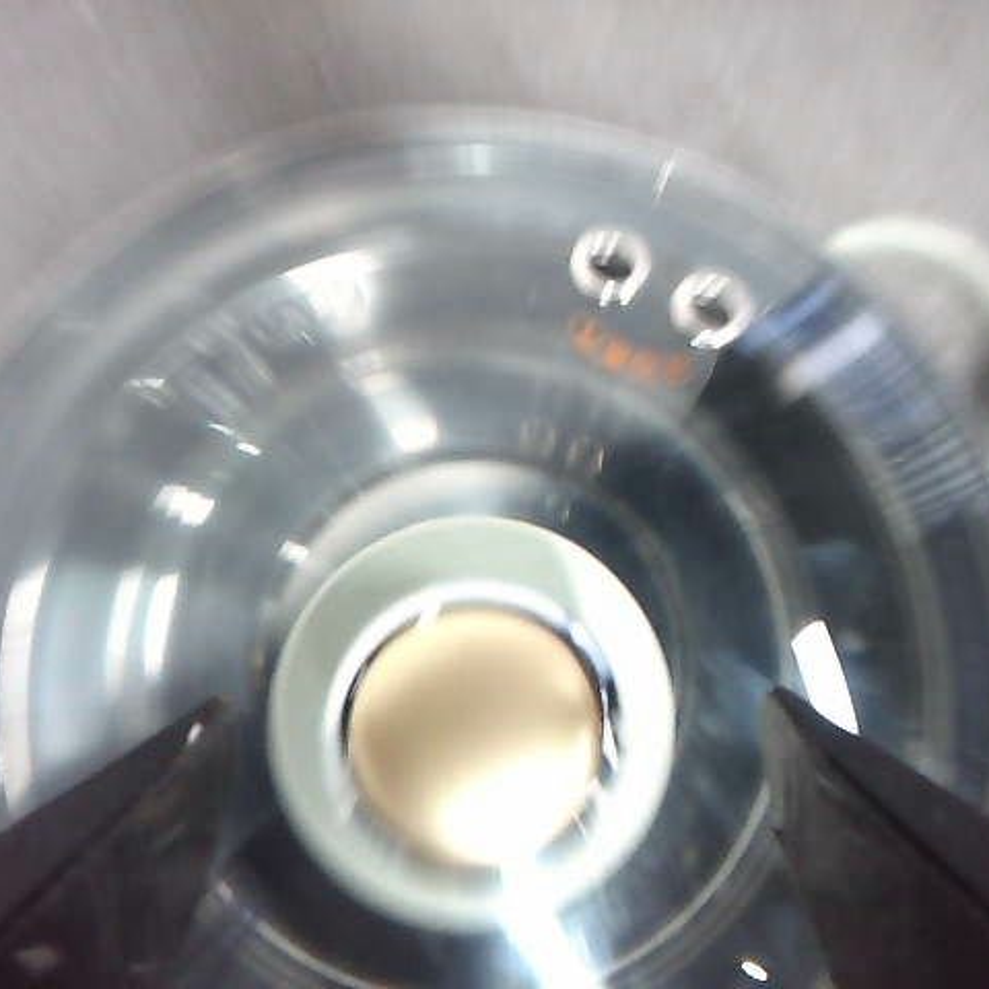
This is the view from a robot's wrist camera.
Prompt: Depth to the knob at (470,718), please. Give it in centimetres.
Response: The depth is 14.1 centimetres.

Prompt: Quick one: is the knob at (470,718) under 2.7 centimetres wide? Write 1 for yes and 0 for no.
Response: 0

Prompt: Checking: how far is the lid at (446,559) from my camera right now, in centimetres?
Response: 15.2 centimetres from the camera.

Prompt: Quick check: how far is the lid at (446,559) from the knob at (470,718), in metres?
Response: It's about 0.026 metres.

